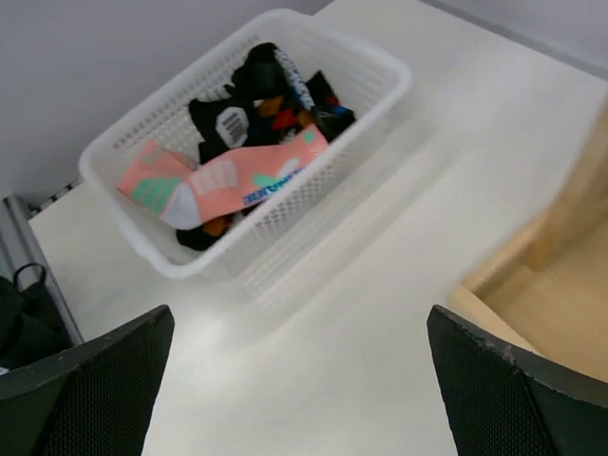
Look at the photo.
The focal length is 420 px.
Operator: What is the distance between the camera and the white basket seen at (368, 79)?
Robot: roughly 499 millimetres
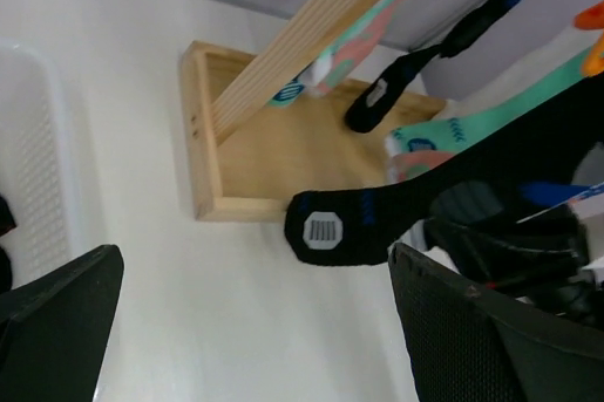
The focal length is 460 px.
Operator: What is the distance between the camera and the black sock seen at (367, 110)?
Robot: roughly 748 millimetres
